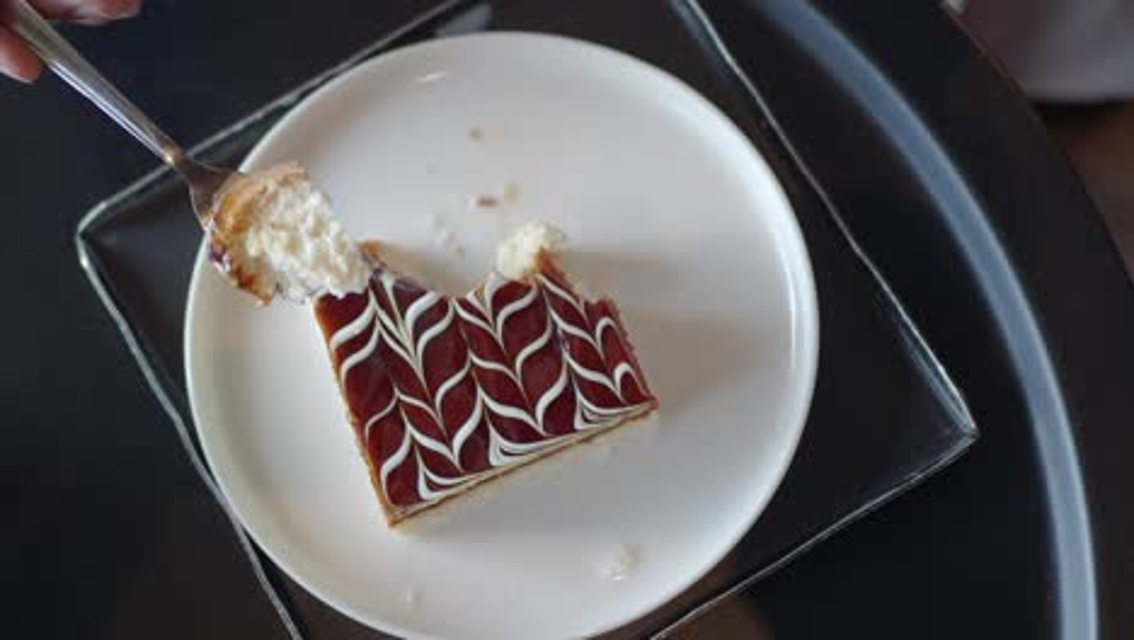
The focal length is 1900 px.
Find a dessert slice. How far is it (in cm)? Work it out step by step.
Position in the image: (478, 374)
Edges: (345, 398), (628, 343)
Span in the image = sqrt((628 - 345)**2 + (398 - 343)**2) = 288 px
Real span ~ 8.5 cm
Distance from the camera = focal length * real span / span in the image = 1900 * 8.5 / 288 = 56.1 cm
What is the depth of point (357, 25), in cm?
61.6
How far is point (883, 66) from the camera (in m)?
0.592
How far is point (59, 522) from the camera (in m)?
0.573
